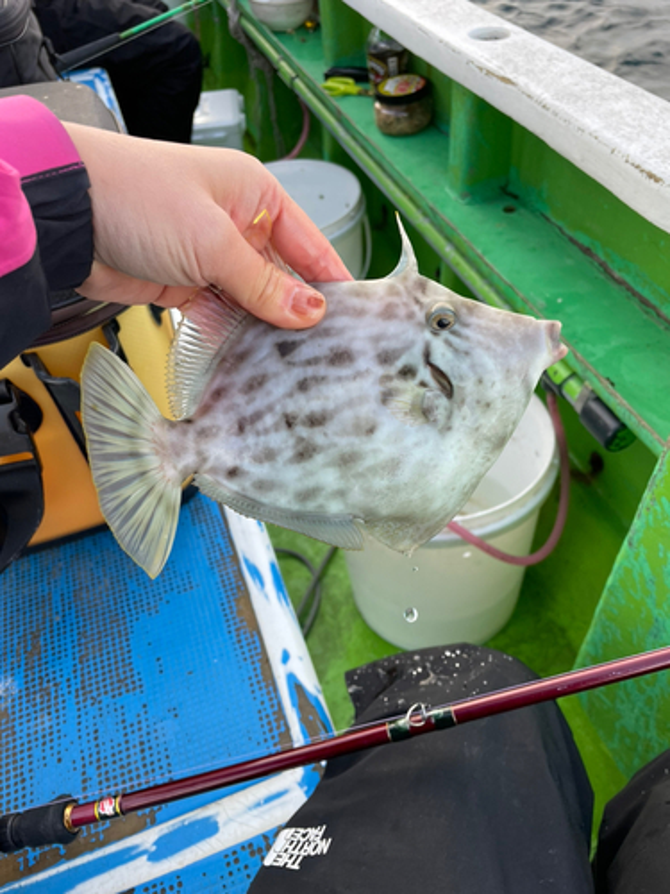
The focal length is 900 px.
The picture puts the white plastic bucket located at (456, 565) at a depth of 110.2 cm.
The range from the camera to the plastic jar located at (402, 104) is 134.2 cm.
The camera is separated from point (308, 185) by 157.7 cm.
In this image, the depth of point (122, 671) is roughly 99.6 cm.
